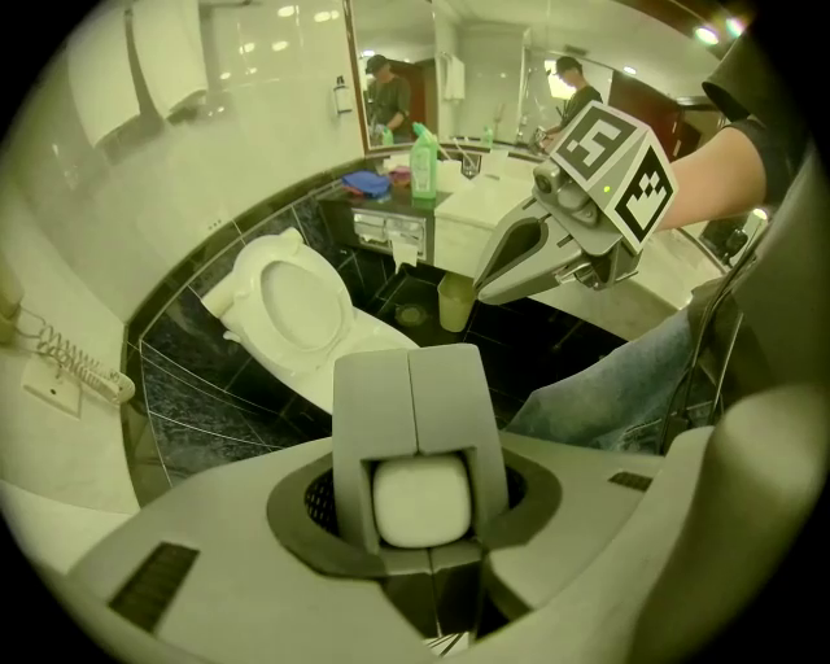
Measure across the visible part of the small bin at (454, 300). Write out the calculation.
True span: about 18.3 cm
Opposite edges: (438, 297), (471, 309)
Span in the image = sqrt((471 - 438)^2 + (309 - 297)^2) = 35 px
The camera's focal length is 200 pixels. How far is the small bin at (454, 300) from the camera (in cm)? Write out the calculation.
Depth = focal length * true span / span in the image = 200 * 18.3 / 35 = 104.6 cm
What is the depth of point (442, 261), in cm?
67.6
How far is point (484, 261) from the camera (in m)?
0.188
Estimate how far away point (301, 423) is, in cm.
91.5
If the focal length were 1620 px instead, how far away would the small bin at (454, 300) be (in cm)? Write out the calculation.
Depth = focal length * true span / span in the image = 1620 * 18.3 / 35 = 847.0 cm
